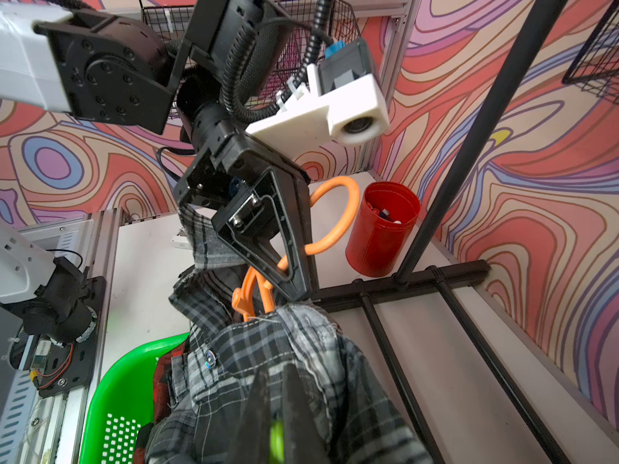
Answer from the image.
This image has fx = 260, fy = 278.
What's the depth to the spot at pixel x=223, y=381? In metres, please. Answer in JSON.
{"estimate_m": 0.158}
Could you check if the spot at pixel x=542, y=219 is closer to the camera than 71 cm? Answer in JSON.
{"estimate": true}
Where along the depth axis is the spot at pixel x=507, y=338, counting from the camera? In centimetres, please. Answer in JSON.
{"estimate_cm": 51.5}
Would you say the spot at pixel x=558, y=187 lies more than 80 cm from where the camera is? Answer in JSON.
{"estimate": false}
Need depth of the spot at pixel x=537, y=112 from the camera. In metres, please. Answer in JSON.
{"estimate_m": 0.468}
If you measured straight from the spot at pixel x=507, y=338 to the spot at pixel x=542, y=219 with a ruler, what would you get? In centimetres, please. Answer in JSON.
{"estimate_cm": 20.4}
